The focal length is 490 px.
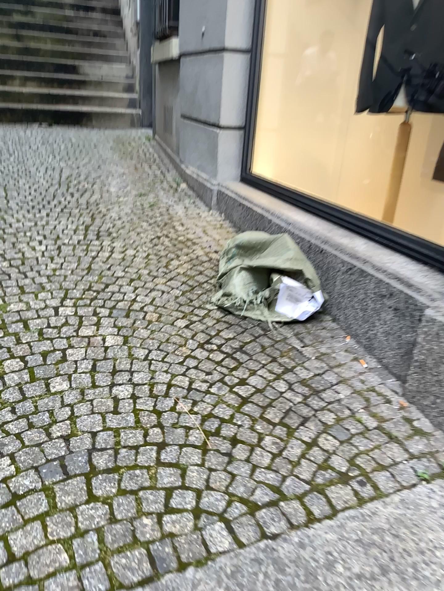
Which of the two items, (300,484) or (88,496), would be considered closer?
(88,496)

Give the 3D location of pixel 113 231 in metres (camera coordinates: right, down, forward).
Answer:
(-0.55, -0.30, 2.53)

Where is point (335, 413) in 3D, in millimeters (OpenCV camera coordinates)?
(323, 352, 1398)

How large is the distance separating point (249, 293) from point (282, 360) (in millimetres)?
343

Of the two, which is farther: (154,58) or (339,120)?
(154,58)

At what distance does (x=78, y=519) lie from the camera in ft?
3.39

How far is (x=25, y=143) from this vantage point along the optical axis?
4184 mm

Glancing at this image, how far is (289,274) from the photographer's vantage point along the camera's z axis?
188 centimetres

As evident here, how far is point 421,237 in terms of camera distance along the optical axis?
2.07 m

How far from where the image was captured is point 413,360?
1495mm

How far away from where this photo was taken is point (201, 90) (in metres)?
3.13

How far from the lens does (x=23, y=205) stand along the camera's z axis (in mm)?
2789

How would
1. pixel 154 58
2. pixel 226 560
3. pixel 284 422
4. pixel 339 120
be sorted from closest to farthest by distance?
pixel 226 560, pixel 284 422, pixel 339 120, pixel 154 58

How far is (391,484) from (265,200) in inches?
60.1

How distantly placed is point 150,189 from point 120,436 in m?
2.21

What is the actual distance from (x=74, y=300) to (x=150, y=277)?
1.17 ft

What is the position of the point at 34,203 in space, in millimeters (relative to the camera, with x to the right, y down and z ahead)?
(-1069, -493, 2834)

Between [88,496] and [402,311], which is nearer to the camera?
[88,496]

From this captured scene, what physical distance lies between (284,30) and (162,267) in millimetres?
1618

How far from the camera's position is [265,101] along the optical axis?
288 cm

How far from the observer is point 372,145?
111 inches

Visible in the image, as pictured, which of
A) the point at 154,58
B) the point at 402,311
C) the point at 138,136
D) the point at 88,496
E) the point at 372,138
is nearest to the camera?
the point at 88,496

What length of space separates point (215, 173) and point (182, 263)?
3.47 ft
